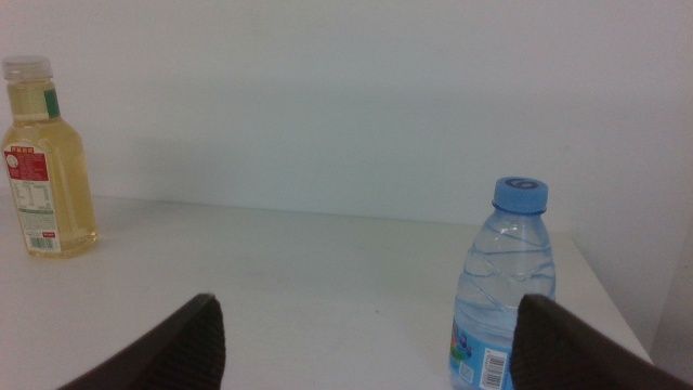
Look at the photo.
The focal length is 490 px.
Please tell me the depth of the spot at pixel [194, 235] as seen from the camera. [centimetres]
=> 58.9 cm
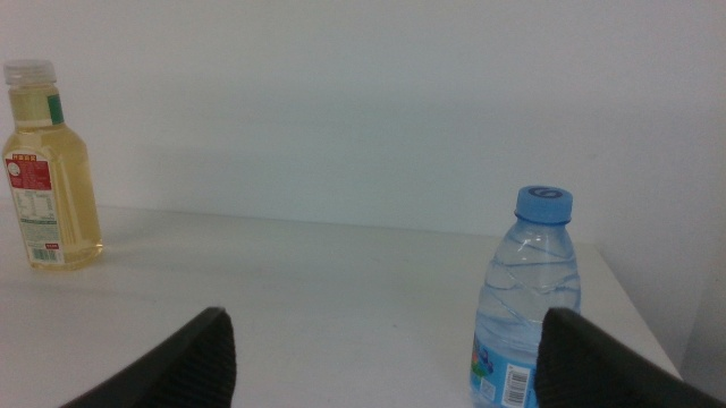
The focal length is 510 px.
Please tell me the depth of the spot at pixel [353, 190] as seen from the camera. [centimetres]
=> 65.9 cm
